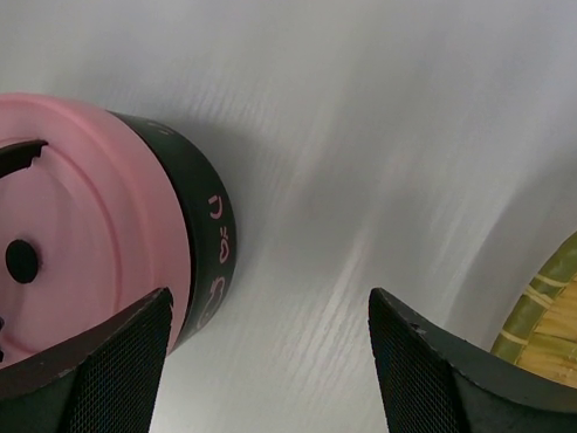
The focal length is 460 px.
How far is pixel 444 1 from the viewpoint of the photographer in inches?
7.14

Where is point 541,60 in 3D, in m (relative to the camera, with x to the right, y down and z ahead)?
(0.094, -0.058, 0.174)

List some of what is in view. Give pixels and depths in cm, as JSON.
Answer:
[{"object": "lunch box", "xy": [203, 240], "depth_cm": 17.8}]

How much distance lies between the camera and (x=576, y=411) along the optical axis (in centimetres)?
5.5

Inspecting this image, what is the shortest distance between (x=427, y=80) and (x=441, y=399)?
13.8cm

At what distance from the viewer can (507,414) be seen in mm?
60

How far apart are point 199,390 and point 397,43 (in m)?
0.19

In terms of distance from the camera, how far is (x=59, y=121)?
153mm

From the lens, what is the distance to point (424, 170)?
0.19m

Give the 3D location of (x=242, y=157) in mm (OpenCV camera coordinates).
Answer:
(-21, -27, 214)

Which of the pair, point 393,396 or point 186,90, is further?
point 186,90

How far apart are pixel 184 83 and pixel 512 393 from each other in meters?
0.19

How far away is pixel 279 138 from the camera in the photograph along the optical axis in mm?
207

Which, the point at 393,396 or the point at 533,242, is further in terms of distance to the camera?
the point at 533,242

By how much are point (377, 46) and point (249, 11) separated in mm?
59

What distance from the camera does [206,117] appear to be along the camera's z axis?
21.7cm

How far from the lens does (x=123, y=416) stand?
0.10m
